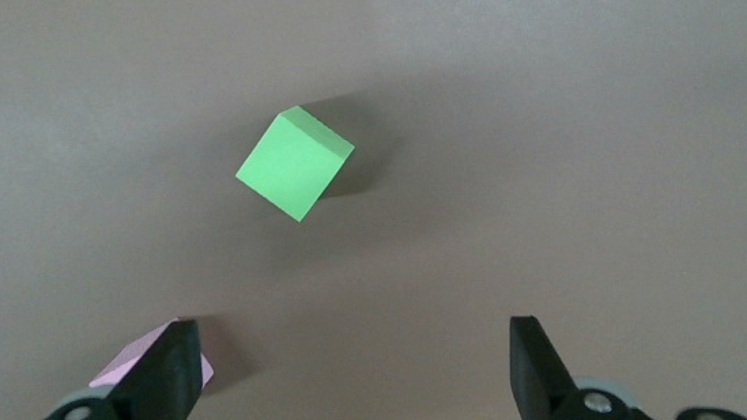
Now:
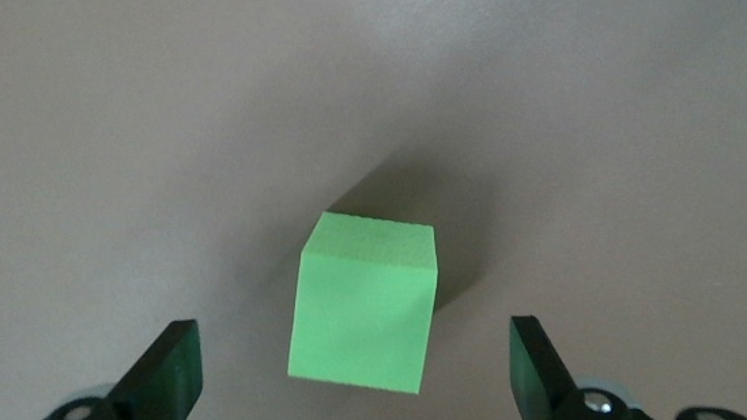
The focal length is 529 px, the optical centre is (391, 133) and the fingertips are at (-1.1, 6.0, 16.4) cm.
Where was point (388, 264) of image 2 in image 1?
[321, 144]
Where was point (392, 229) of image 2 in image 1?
[331, 133]
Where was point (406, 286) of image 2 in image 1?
[324, 158]
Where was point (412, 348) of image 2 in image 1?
[310, 193]
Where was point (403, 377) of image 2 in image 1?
[297, 207]
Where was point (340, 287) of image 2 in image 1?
[289, 142]
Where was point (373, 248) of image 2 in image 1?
[316, 134]
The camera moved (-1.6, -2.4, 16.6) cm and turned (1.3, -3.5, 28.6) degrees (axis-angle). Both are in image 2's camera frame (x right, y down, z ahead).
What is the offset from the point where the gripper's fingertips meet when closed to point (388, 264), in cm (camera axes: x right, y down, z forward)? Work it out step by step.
In image 1: (321, 144)
Lens distortion: small
With the camera's turn undone = (321, 144) rotated by (-1.3, 3.5, -28.6) degrees = (369, 180)
Shift in y = 180 - 264 = -84 px
Pixels from centre = 180 - 133 = 47 px
Depth = (focal length · move down - pixels from centre · move ahead) / shift = (529 · (-2.4) - 47 · 16.6) / (-84) = (-1269.6 - 780.2) / (-84) = -2049.8 / (-84) = 24.4 cm
Right of the camera = (x - centre x) · depth / focal length = (388 - 391) · 24.4 / 529 = -0.1 cm
Down from the camera = (y - centre y) · depth / focal length = (264 - 133) · 24.4 / 529 = 6.0 cm
From the fingertips = (right, down, depth) - fingertips = (-0.1, 6.0, 24.4) - (-1.1, 6.0, 16.4) = (1.0, 0.0, 8.0) cm
Between the fingers? no
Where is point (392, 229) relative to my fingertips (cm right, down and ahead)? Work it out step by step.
In image 1: (331, 133)
Lens distortion: small
With the camera's turn undone = (331, 133) rotated by (-1.3, 3.5, -28.6) degrees = (372, 165)
Shift in y = 165 - 229 = -64 px
Pixels from centre = 165 - 133 = 32 px
Depth = (focal length · move down - pixels from centre · move ahead) / shift = (529 · (-2.4) - 32 · 16.6) / (-64) = (-1269.6 - 531.2) / (-64) = -1800.8 / (-64) = 28.1 cm
Right of the camera = (x - centre x) · depth / focal length = (392 - 391) · 28.1 / 529 = 0.1 cm
Down from the camera = (y - centre y) · depth / focal length = (229 - 133) · 28.1 / 529 = 5.1 cm
From the fingertips = (right, down, depth) - fingertips = (0.1, 5.1, 28.1) - (-1.1, 6.0, 16.4) = (1.2, -0.9, 11.7) cm
Between the fingers? no
